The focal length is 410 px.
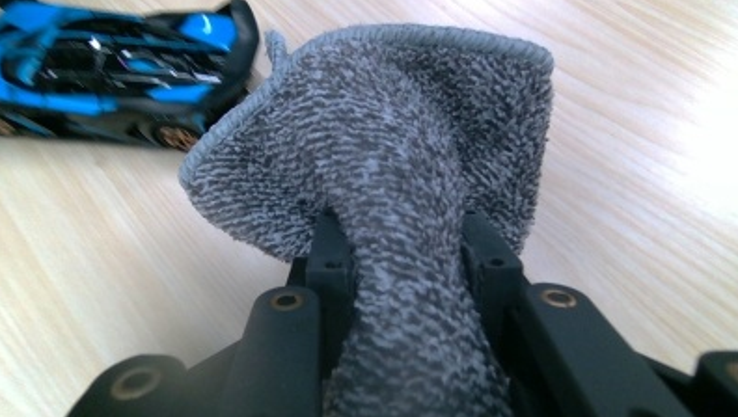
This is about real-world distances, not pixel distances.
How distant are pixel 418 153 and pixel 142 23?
0.172 meters

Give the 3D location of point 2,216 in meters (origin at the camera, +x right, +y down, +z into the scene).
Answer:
(-0.160, 0.004, 0.172)

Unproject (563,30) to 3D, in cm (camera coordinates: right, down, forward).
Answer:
(10.9, -10.0, 22.9)

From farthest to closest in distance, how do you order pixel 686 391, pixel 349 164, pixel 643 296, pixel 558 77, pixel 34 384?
1. pixel 558 77
2. pixel 643 296
3. pixel 34 384
4. pixel 349 164
5. pixel 686 391

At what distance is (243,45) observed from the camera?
7.13 inches

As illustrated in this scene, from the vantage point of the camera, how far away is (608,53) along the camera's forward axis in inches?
8.74

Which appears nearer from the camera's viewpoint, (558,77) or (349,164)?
(349,164)

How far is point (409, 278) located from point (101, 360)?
0.139m

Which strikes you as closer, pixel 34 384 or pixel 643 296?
pixel 34 384

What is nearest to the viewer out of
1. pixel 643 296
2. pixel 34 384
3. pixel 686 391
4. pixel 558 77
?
pixel 686 391

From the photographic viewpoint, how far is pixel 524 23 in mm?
231

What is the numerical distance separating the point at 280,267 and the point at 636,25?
237 millimetres

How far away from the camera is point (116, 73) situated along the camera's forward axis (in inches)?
6.90

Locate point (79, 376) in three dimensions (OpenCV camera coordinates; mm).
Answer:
(-107, 62, 146)

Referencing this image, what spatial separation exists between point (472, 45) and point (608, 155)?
14.3 cm

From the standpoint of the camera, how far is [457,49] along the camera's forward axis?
3.34 inches

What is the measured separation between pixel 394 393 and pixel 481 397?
1.4 cm

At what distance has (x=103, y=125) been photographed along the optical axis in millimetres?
176

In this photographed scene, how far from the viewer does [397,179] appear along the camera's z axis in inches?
3.14

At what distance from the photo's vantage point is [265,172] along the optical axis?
90 millimetres

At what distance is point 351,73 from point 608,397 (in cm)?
7.1

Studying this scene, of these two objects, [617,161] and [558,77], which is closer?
[617,161]

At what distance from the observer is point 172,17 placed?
187 millimetres
